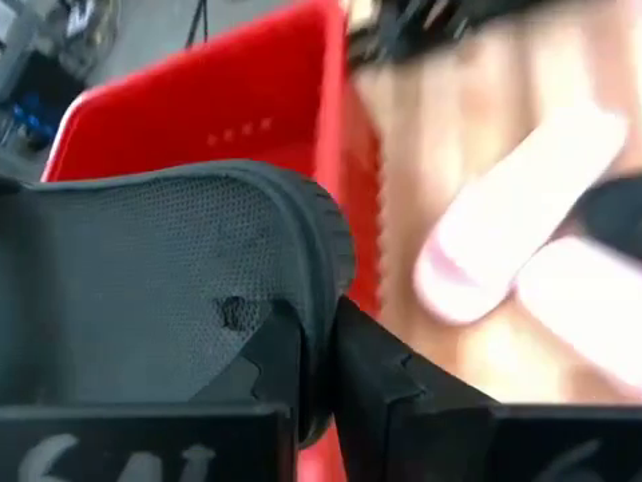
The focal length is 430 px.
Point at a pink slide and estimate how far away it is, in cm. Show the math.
Location: (507, 212)
Endpoints: (431, 309), (593, 105)
Size in pixels = sqrt((593 - 431)**2 + (309 - 105)**2) = 260 px
Real size ~ 26.5 cm
Distance = focal length * real size / size in pixels = 430 * 26.5 / 260 = 43.8 cm
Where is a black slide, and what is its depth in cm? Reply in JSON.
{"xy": [142, 288], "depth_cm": 12.5}
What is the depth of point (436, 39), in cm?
60.9
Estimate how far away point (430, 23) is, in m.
0.595
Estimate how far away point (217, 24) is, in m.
2.524
